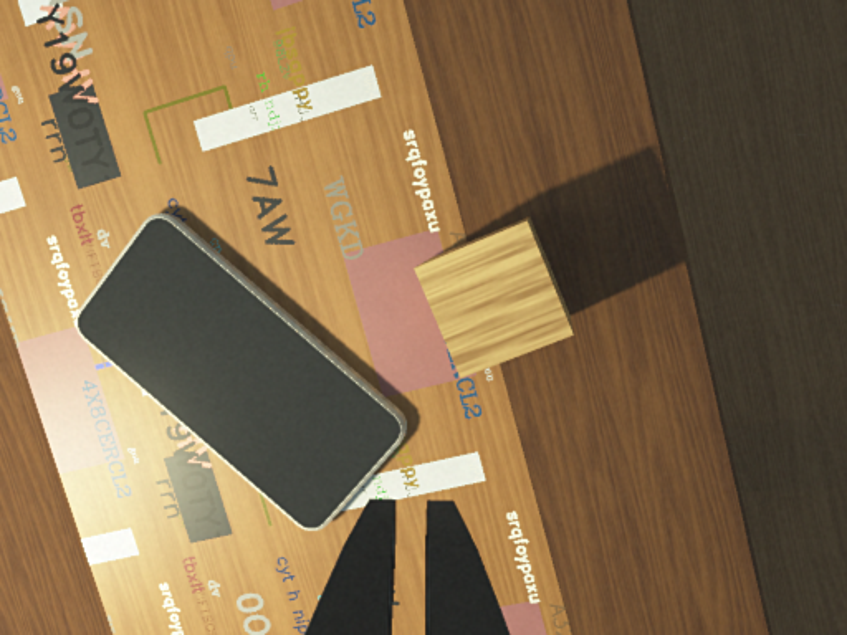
| end effector lateral offset to the block at pixel (495, 298) | 3.0 cm to the right |
| jaw alignment to pixel (598, 2) | 7.6 cm to the right, 8.5 cm up |
| fingertip line-up move for pixel (523, 116) | 4.6 cm to the right, 3.9 cm up |
| left/right shift for the phone at pixel (239, 372) | 8.5 cm to the left |
